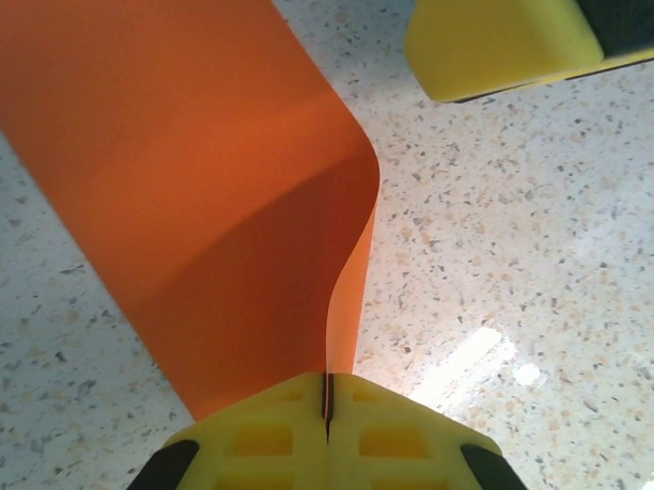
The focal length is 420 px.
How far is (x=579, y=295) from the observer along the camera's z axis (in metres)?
0.156

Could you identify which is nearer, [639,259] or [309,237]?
[309,237]

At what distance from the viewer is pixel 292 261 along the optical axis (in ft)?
0.448

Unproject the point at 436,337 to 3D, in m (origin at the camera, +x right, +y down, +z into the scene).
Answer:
(0.038, 0.032, 0.145)

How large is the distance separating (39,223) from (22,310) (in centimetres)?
2.6

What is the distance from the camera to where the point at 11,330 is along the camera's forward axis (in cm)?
12.2

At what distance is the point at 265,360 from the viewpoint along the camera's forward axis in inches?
5.21

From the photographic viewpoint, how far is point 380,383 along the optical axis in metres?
0.140

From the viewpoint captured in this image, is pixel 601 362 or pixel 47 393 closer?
pixel 47 393

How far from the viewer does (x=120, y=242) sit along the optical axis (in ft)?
0.423

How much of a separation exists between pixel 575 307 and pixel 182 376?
0.141 m

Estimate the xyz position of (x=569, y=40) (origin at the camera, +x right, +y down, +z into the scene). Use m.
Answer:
(0.037, -0.031, 0.063)

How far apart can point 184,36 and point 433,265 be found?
11.5cm

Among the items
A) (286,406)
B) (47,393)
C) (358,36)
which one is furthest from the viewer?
(358,36)

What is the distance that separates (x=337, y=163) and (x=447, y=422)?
0.312 feet

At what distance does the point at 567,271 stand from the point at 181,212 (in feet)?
0.461

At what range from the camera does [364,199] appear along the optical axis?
0.144 m

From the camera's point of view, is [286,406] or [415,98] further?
[415,98]

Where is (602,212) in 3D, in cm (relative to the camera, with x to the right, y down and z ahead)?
(10.7, -1.2, 16.0)

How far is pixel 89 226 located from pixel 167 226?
23 mm

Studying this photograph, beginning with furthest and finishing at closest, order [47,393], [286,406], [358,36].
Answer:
1. [358,36]
2. [47,393]
3. [286,406]

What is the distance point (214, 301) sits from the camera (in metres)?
0.132

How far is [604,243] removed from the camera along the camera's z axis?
0.159 metres
